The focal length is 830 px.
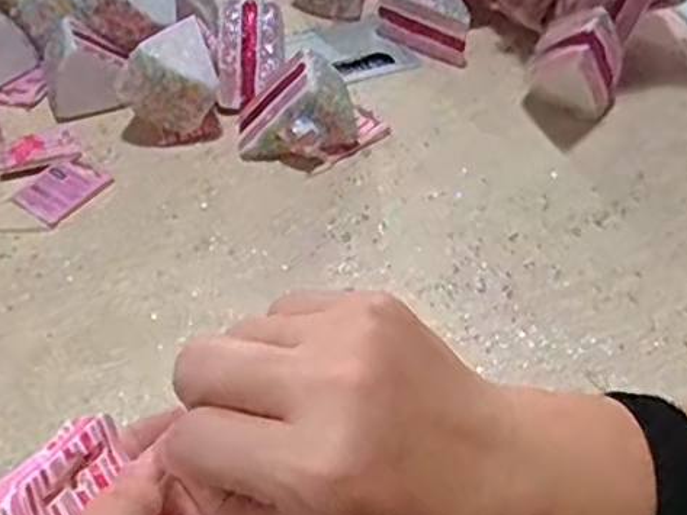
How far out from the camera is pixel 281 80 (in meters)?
0.62

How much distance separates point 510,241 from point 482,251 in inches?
0.88

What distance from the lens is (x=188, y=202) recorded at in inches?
23.42

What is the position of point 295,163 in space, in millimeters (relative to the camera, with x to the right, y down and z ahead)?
(-36, -70, 617)

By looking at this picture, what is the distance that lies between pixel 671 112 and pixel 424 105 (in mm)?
199

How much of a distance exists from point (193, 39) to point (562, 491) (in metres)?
0.47

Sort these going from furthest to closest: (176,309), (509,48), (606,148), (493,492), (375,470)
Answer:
(509,48)
(606,148)
(176,309)
(493,492)
(375,470)

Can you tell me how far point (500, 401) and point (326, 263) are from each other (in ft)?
0.98

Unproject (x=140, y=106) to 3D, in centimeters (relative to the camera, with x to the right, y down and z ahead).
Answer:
(-14.9, -11.1, 60.8)

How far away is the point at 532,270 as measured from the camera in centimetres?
54.8

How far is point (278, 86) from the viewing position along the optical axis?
61.8 cm

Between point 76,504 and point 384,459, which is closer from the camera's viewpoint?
point 384,459

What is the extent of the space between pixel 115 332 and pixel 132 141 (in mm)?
182

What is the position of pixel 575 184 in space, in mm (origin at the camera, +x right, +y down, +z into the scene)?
(169, -53, 593)

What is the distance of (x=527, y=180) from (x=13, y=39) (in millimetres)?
421

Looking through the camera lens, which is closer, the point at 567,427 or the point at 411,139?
the point at 567,427

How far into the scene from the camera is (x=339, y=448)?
0.22 meters

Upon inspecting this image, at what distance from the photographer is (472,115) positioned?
654 mm

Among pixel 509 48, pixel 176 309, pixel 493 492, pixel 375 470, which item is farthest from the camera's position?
pixel 509 48

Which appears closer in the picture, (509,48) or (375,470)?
(375,470)

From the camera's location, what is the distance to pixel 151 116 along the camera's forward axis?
24.20 inches

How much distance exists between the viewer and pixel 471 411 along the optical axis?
25.4 centimetres

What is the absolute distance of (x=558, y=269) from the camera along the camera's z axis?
548mm
